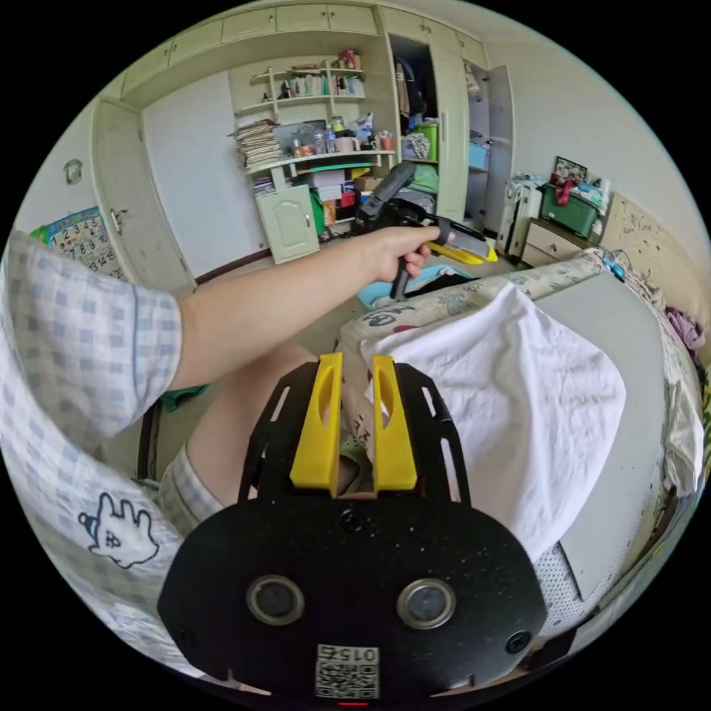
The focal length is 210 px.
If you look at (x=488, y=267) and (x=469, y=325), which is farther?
(x=488, y=267)

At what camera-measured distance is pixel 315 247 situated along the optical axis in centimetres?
180.0

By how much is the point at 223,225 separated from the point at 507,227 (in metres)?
3.07

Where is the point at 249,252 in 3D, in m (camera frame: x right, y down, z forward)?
(-1.259, -1.292, 2.161)

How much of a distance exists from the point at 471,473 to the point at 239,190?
275.9 cm

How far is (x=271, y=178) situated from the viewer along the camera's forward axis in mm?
1312

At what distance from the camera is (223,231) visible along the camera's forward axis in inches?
72.89

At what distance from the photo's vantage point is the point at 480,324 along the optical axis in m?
0.29

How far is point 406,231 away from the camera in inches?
8.92

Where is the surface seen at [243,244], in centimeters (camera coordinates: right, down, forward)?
(-130.0, -135.9, 205.9)

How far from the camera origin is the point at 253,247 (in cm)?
214.2

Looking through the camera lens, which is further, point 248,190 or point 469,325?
point 248,190

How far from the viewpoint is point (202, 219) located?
1.64 meters

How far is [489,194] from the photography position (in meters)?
1.82

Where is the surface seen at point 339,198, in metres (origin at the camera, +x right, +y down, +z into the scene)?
(-0.138, -1.662, 1.788)

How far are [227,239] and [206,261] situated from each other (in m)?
0.38

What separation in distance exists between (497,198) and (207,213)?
3.38m

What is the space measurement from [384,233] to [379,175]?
224.0 cm

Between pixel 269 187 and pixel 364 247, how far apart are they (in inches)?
74.33

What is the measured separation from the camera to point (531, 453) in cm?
15.5
